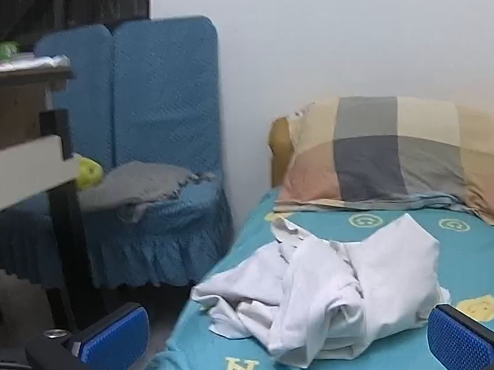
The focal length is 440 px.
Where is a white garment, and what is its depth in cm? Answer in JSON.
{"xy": [309, 296], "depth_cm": 46.0}
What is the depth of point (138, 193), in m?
1.041
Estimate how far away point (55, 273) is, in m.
1.021
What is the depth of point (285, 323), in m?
0.455
